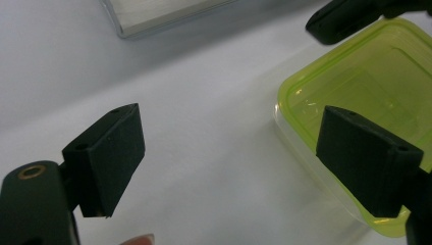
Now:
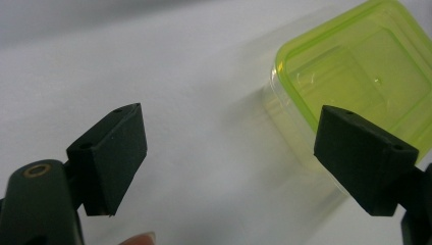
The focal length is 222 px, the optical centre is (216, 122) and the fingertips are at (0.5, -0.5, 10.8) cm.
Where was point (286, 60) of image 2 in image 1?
[288, 95]
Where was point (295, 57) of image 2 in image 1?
[299, 90]
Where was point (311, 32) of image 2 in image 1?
[312, 65]
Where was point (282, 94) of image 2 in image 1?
[287, 127]
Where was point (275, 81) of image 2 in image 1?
[278, 115]
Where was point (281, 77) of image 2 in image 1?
[284, 111]
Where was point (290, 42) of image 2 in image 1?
[292, 76]
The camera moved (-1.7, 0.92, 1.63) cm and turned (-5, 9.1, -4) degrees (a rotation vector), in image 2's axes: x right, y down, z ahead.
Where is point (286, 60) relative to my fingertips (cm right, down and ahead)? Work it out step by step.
In image 1: (288, 95)
Lens distortion: small
Without the rotation = (288, 95) rotated by (5, -9.1, 4) degrees = (254, 80)
Shift in x = 254 - 286 = -32 px
Pixels from centre = 254 - 216 = 38 px
Depth = (focal length · move right - pixels from centre · move ahead) / shift = (222 · (-1.7) - 38 · 1.63) / (-32) = (-377.4 - 61.94) / (-32) = -439.34 / (-32) = 13.7 cm
Right of the camera = (x - centre x) · depth / focal length = (286 - 216) · 13.7 / 222 = 4.3 cm
Down from the camera = (y - centre y) · depth / focal length = (60 - 122) · 13.7 / 222 = -3.8 cm
From the fingertips = (right, down, depth) - fingertips = (4.3, -3.8, 13.7) - (0.5, -0.5, 10.8) = (3.8, -3.3, 2.9) cm
Between the fingers? no
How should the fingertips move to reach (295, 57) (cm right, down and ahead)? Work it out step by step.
In image 1: (299, 90)
Lens distortion: small
Without the rotation = (299, 90) rotated by (5, -9.1, 4) degrees = (264, 76)
Shift in x = 264 - 295 = -31 px
Pixels from centre = 264 - 216 = 48 px
Depth = (focal length · move right - pixels from centre · move ahead) / shift = (222 · (-1.7) - 48 · 1.63) / (-31) = (-377.4 - 78.24) / (-31) = -455.64 / (-31) = 14.7 cm
Right of the camera = (x - centre x) · depth / focal length = (295 - 216) · 14.7 / 222 = 5.2 cm
Down from the camera = (y - centre y) · depth / focal length = (57 - 122) · 14.7 / 222 = -4.3 cm
From the fingertips = (right, down, depth) - fingertips = (5.2, -4.3, 14.7) - (0.5, -0.5, 10.8) = (4.7, -3.8, 3.9) cm
Between the fingers? no
